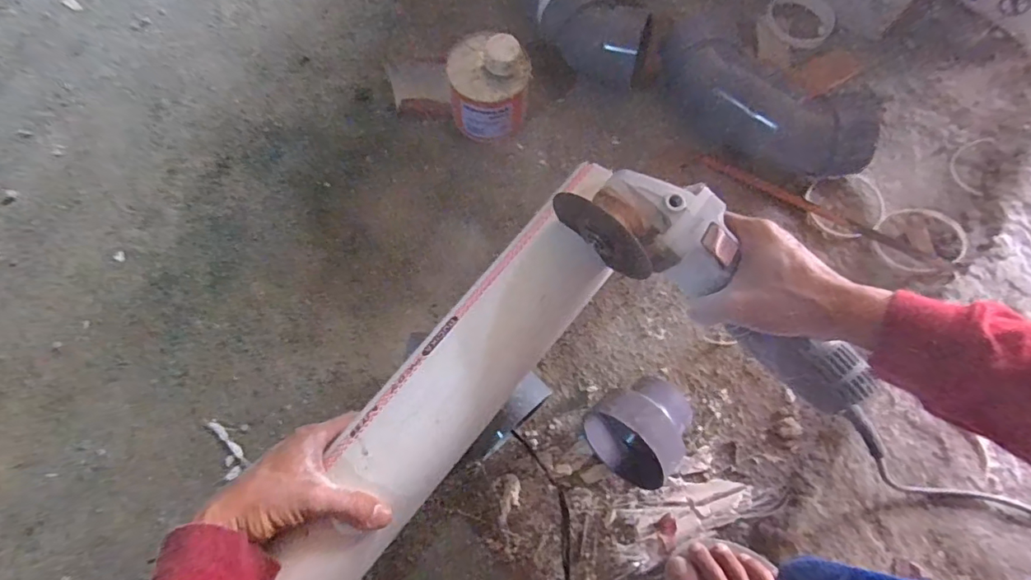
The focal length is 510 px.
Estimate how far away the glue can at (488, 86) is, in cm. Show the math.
Edges: (488, 31), (488, 141)
True span ≈ 13.8 cm
Span in the image = 141 - 31 = 110 px
Depth = focal length * true span / span in the image = 510 * 13.8 / 110 = 64.0 cm
